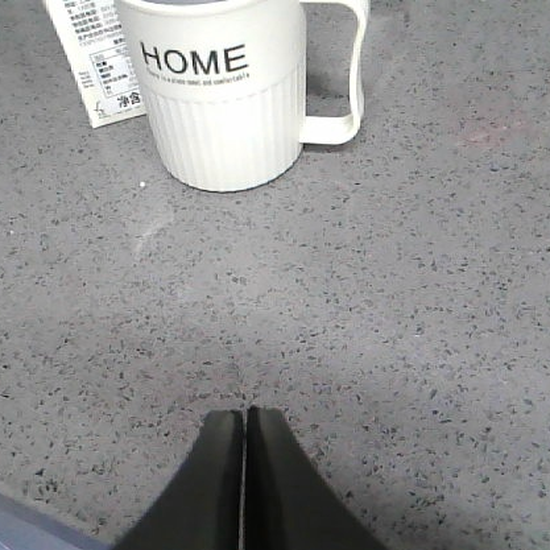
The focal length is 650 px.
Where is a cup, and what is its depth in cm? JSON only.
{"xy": [218, 66], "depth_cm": 26.3}
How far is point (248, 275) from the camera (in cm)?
28.7
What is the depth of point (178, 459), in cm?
23.5
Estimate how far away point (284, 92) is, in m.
0.29
